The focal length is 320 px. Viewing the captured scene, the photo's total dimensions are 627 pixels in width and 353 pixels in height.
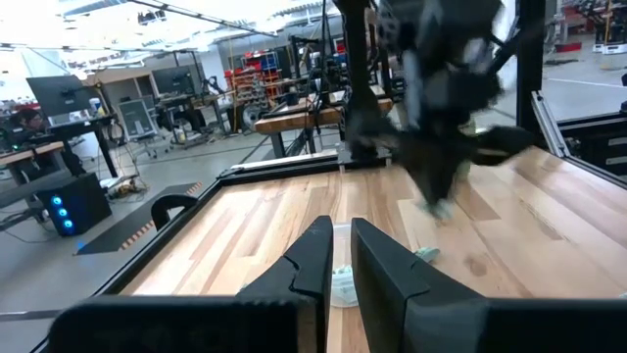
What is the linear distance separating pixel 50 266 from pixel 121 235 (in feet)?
1.63

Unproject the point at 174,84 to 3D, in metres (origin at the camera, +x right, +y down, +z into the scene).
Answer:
(-2.155, -1.442, 4.819)

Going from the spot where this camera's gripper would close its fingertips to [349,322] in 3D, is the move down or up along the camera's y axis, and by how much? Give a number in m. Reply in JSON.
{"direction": "down", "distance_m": 0.126}

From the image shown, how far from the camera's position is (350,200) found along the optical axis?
1.961 ft

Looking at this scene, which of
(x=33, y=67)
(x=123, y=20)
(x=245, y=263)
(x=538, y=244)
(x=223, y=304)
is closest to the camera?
(x=223, y=304)

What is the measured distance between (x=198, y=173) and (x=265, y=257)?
132.39 inches

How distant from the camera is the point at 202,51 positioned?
4741 mm

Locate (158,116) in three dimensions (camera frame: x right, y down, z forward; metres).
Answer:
(-2.395, -0.958, 4.791)

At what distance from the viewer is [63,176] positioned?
319.2 centimetres

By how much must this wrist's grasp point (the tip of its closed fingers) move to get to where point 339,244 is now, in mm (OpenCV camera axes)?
(24, 76, 353)

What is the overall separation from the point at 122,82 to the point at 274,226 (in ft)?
16.90

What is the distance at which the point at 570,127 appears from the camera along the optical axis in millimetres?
663

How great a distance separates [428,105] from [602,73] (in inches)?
194.28

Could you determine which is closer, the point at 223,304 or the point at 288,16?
the point at 223,304

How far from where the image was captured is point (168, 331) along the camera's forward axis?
3.6cm

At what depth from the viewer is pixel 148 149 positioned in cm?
489.5

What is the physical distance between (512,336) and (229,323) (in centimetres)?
3.3

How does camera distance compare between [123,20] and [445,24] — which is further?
[123,20]

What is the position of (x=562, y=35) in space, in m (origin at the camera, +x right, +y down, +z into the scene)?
(3.323, -1.931, 4.224)

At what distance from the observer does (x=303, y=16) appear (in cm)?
453.1

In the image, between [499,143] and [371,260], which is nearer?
[371,260]

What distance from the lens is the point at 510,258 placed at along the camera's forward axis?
0.36m

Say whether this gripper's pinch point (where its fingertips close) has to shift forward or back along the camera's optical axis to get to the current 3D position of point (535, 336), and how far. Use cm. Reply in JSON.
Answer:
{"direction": "back", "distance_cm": 7.3}

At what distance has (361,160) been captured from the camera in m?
0.74

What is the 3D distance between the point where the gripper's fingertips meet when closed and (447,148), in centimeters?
26.9

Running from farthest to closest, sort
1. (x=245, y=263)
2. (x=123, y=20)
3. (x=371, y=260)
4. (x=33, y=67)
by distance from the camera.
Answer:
1. (x=123, y=20)
2. (x=33, y=67)
3. (x=245, y=263)
4. (x=371, y=260)

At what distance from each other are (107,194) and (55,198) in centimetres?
72.4
